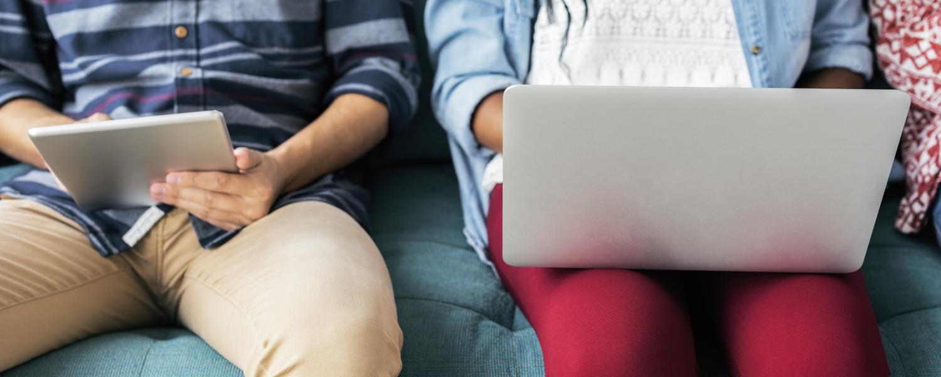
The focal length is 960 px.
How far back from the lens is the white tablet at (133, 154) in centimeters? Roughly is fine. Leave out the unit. 98
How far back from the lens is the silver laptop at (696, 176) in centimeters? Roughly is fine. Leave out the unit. 85
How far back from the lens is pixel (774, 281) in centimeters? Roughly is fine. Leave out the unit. 97
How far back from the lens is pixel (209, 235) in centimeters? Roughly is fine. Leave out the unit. 110
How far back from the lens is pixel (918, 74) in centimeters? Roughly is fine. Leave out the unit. 117
